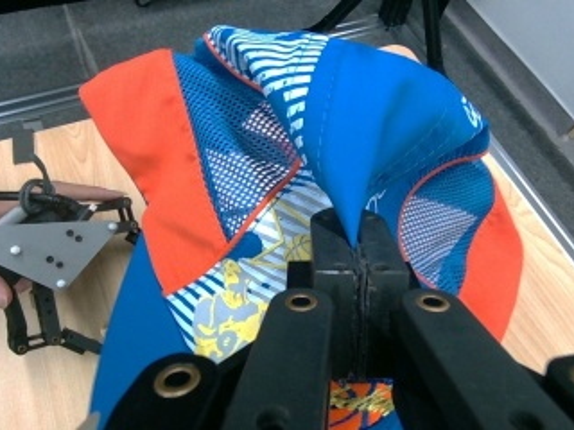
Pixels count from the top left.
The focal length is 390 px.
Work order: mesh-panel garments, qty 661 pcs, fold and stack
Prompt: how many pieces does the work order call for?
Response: 661 pcs

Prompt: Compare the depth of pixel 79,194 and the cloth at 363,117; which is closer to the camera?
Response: the cloth at 363,117

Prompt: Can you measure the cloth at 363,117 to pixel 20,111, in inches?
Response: ~55.1 in

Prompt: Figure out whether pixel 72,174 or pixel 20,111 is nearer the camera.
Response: pixel 72,174

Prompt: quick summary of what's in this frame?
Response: A black gripper is pinching a colorful piece of fabric over a light wooden surface, with another mechanical device off to the left.

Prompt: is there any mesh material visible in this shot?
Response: Yes, there is.

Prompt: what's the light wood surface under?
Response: The wood surface is under the colorful fabric.

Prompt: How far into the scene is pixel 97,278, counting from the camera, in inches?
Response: ~15.4 in

